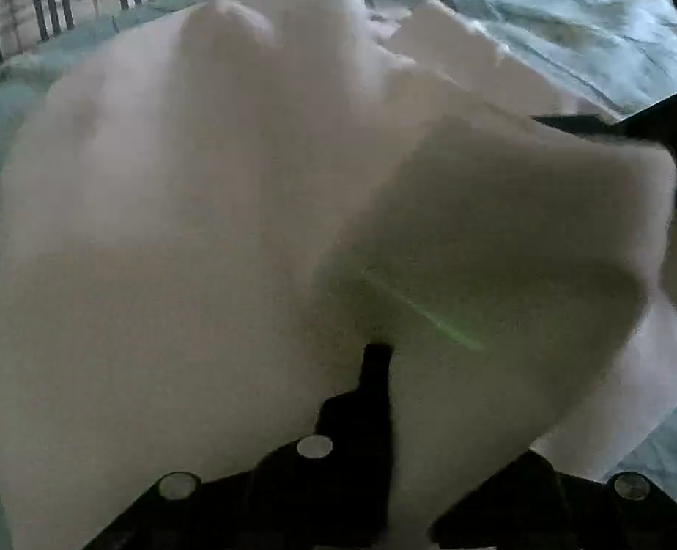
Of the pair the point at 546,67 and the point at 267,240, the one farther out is the point at 546,67.
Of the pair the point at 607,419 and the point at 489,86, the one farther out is the point at 489,86.
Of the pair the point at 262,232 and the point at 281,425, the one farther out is the point at 262,232.
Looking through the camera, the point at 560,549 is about 0.053 m away.
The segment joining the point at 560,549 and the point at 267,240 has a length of 0.116 m.
